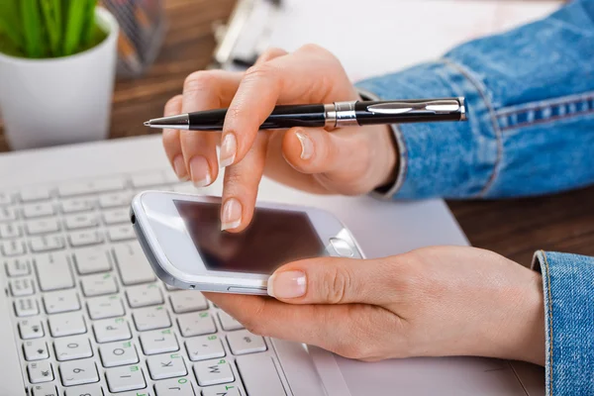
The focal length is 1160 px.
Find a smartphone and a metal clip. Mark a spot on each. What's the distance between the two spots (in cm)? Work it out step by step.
Smartphone: at (226, 252), depth ≈ 49.2 cm
Metal clip: at (416, 107), depth ≈ 50.0 cm
Difference across the image ≈ 10.3 cm
Depth difference = 50.0 - 49.2 = 0.8 cm
Distance = √(difference across the image² + depth difference²) = √(10.3² + 0.8²) = 10.3 cm
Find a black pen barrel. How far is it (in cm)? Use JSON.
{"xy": [269, 124], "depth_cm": 51.4}
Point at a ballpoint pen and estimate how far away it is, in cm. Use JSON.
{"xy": [332, 116], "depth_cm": 50.9}
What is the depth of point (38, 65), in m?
0.58
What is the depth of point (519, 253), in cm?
57.7
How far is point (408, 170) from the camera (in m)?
0.59
